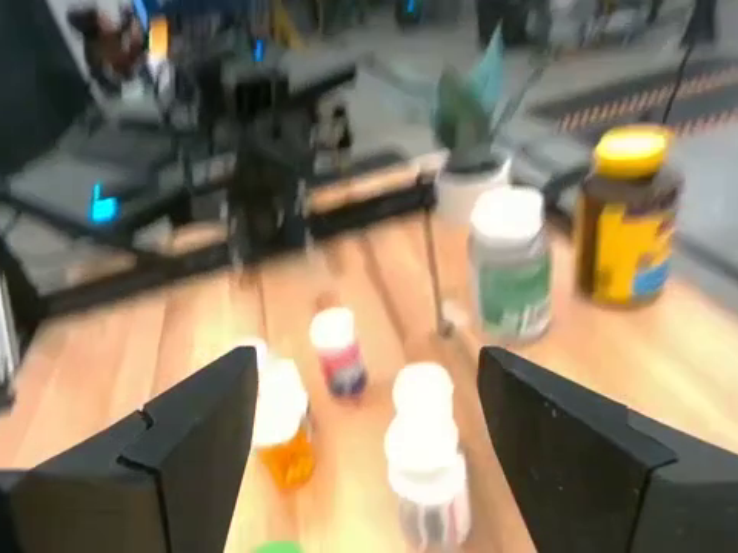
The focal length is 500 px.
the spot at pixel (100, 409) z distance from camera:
51.3 cm
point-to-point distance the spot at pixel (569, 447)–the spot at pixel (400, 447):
25.9 cm
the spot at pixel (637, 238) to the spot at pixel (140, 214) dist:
73.1 cm
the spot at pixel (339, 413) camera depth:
45.7 cm
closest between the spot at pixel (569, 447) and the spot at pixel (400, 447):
the spot at pixel (569, 447)
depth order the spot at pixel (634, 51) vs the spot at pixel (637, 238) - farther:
the spot at pixel (634, 51)
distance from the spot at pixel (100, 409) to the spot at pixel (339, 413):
26.7 cm
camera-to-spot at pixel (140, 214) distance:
81.9 cm
